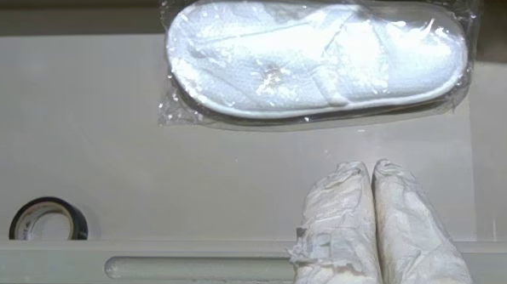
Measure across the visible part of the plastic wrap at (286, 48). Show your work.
Physical size: about 28.4 cm
Opposite edges: (166, 51), (475, 44)
Apparent size = sqrt((475 - 166)^2 + (51 - 44)^2) = 309 px
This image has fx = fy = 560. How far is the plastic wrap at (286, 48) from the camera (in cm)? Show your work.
Depth = focal length * physical size / apparent size = 560 * 28.4 / 309 = 51.5 cm
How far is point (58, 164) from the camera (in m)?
0.513
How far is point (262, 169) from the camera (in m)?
0.511
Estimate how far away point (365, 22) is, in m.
0.501
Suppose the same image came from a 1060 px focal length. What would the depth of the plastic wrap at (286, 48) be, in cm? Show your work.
Depth = focal length * physical size / apparent size = 1060 * 28.4 / 309 = 97.4 cm
